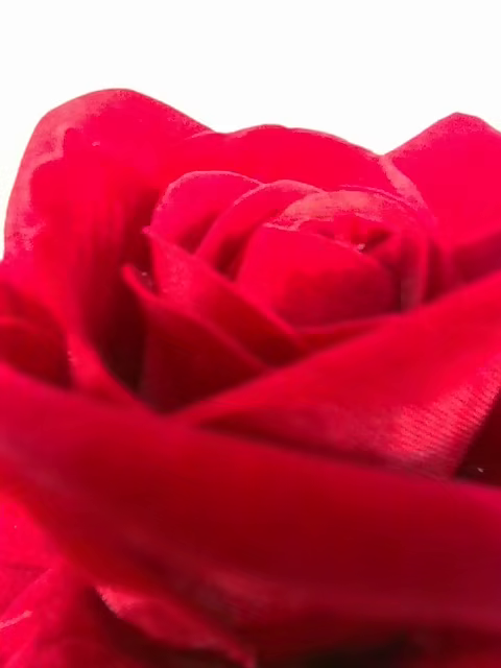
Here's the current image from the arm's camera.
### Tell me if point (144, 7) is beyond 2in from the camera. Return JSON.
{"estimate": true}

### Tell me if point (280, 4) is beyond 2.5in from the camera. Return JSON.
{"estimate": true}

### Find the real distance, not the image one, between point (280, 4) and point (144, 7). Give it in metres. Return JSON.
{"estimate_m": 0.048}

